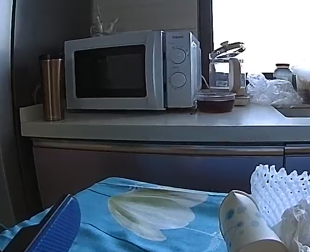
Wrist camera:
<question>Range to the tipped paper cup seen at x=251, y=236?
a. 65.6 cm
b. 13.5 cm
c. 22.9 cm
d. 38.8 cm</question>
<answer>c. 22.9 cm</answer>
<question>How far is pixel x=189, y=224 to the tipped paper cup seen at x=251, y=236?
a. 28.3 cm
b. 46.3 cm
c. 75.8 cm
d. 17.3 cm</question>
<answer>d. 17.3 cm</answer>
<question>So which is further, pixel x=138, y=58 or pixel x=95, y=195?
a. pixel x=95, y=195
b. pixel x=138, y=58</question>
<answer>b. pixel x=138, y=58</answer>
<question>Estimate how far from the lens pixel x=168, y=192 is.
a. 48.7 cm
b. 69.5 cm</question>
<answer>a. 48.7 cm</answer>
